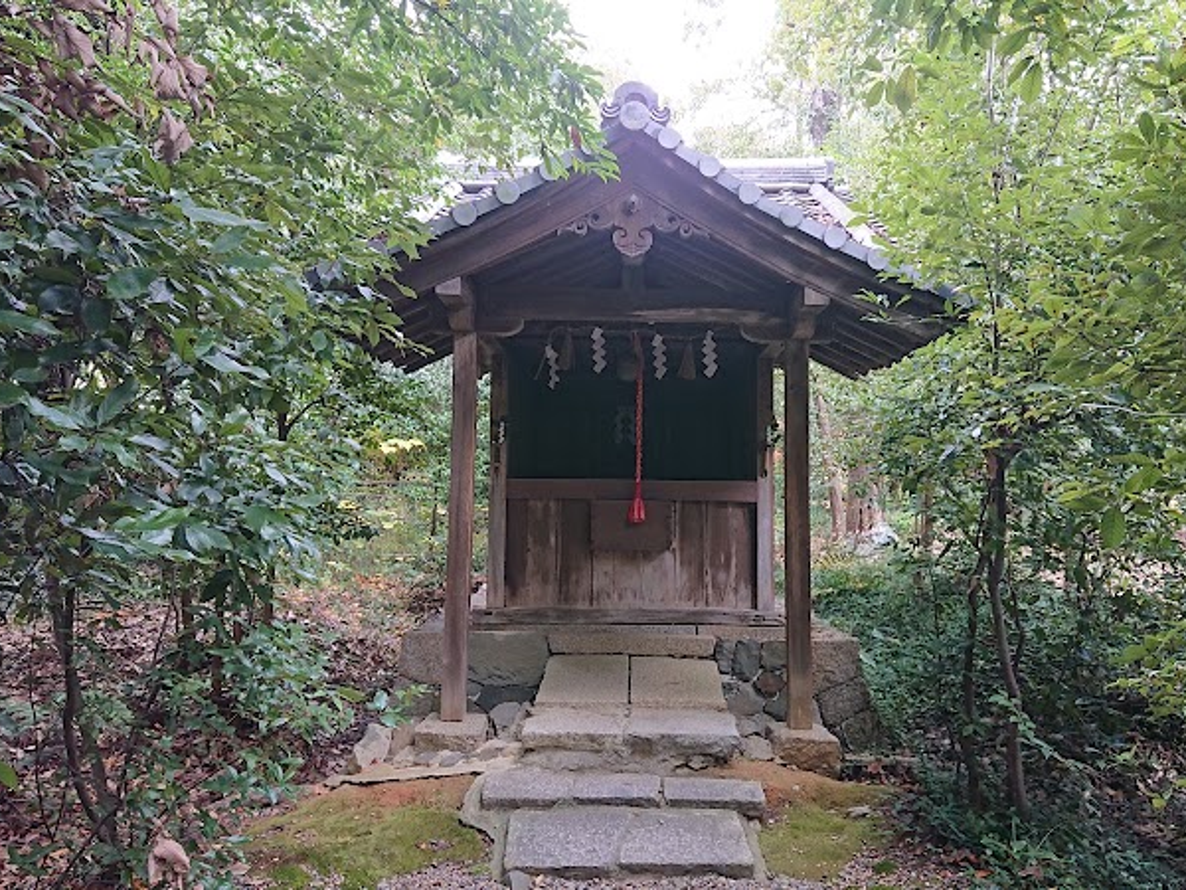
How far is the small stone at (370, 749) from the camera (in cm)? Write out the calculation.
Edges: (370, 723), (370, 767)
Physical size ≈ 29.5 cm
Size in pixels = 767 − 723 = 44 px
Focal length ≈ 820 px
Distance from the camera = focal length × physical size ÷ size in pixels = 820 × 29.5 ÷ 44 = 549.8 cm
